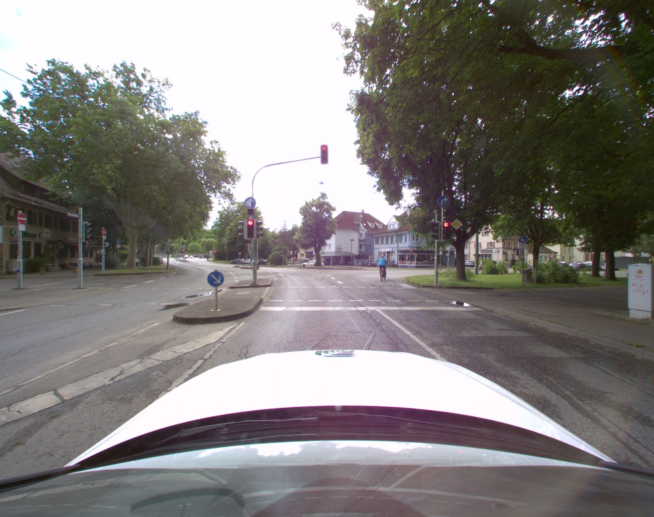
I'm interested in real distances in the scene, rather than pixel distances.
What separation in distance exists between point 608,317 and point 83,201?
39857 mm

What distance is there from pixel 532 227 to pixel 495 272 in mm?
5904

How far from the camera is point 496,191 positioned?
39.2ft

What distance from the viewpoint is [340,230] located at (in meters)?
59.4

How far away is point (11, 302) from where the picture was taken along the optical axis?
8.70 metres

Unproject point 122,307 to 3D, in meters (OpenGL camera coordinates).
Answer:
(-6.75, -1.62, -7.89)

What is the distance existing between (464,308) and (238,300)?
23.6 feet

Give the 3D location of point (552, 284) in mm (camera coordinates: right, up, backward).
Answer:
(13795, -1672, -15269)

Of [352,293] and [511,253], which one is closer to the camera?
[352,293]

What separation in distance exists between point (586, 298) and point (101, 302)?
18537mm

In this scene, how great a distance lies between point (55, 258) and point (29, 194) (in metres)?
6.91

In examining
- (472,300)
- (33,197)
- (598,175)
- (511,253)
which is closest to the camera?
(472,300)

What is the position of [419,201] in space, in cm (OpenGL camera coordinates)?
(649, 408, -1813)

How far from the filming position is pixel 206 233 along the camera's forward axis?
55.3 metres

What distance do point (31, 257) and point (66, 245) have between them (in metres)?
6.84

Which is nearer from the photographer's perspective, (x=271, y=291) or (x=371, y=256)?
(x=271, y=291)

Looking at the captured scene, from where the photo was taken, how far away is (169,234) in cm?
2823

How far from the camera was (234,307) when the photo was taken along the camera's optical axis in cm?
671

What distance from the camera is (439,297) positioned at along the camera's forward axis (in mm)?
9756

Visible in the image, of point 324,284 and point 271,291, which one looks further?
point 324,284

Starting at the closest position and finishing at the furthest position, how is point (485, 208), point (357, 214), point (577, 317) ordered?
point (577, 317)
point (485, 208)
point (357, 214)

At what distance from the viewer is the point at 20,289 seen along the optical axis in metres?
12.7

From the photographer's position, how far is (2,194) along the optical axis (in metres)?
20.0
